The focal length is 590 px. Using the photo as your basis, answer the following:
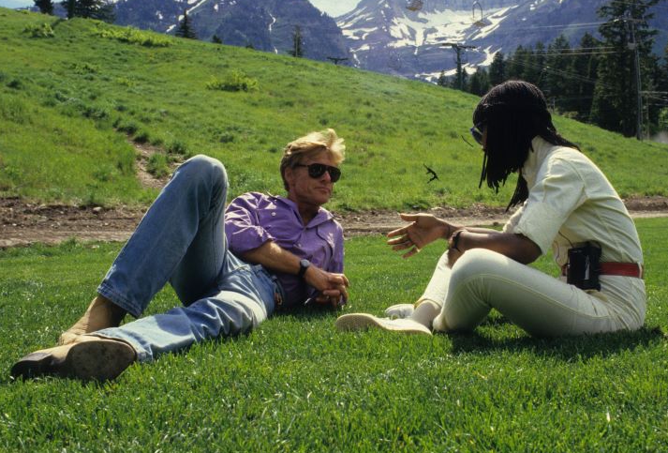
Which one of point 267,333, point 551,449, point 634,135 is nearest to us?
point 551,449

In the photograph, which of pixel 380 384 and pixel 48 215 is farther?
pixel 48 215

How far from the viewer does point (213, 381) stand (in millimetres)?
3019

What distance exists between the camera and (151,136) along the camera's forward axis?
21.6 meters

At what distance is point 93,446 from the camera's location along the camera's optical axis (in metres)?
2.36

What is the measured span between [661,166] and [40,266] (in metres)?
31.7

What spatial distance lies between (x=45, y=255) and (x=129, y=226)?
2.98 meters

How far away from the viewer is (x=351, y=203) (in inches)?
727

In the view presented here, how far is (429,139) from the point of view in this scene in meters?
27.6

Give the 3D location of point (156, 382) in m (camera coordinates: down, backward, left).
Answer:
(0.75, -3.00, 0.85)

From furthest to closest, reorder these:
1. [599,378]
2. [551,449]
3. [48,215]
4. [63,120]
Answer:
[63,120] → [48,215] → [599,378] → [551,449]

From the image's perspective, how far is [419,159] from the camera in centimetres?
2448

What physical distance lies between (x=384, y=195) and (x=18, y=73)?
1774cm

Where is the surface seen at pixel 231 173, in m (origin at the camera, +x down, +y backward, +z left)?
(-1.71, -19.30, 3.26)

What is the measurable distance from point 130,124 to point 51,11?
2747 inches

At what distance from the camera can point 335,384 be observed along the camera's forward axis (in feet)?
9.85

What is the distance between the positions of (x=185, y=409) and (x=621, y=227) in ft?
8.84

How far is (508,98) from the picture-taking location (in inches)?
143

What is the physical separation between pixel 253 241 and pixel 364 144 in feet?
69.1

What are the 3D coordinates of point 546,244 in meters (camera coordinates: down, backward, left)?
(0.10, -3.31, -1.20)

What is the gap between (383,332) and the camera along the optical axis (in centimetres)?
394

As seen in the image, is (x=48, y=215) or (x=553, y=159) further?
(x=48, y=215)
